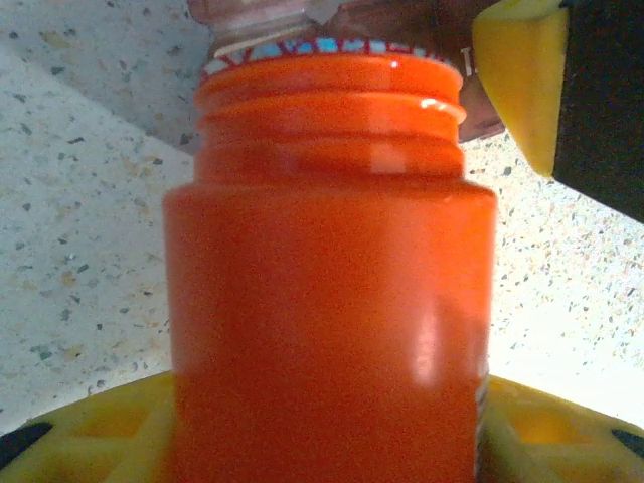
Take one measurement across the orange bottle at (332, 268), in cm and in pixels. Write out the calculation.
Real size ≈ 4.9 cm
Edges: (168, 268), (491, 268)
Size in the image = 491 - 168 = 323 px
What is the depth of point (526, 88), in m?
0.079
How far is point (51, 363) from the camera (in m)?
0.097
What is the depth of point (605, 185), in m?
0.078
